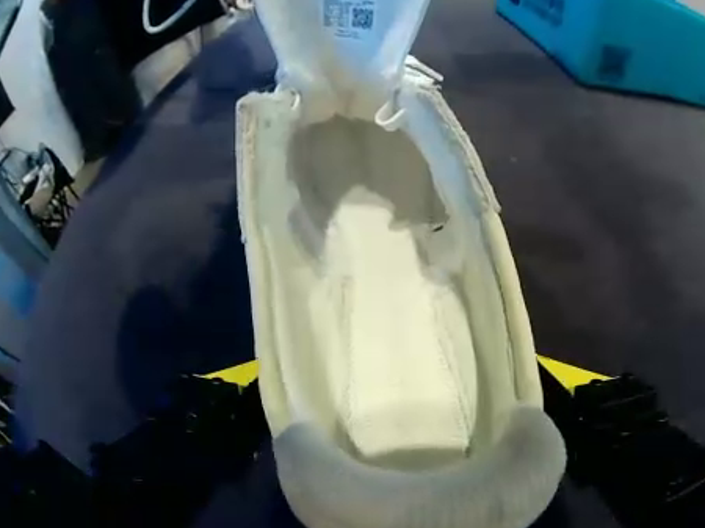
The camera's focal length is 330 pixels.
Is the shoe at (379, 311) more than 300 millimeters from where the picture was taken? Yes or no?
no
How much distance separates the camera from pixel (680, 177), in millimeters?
179 millimeters
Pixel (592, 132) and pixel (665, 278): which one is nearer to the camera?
pixel (665, 278)
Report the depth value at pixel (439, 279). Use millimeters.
150 millimeters
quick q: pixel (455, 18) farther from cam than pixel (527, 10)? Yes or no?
yes
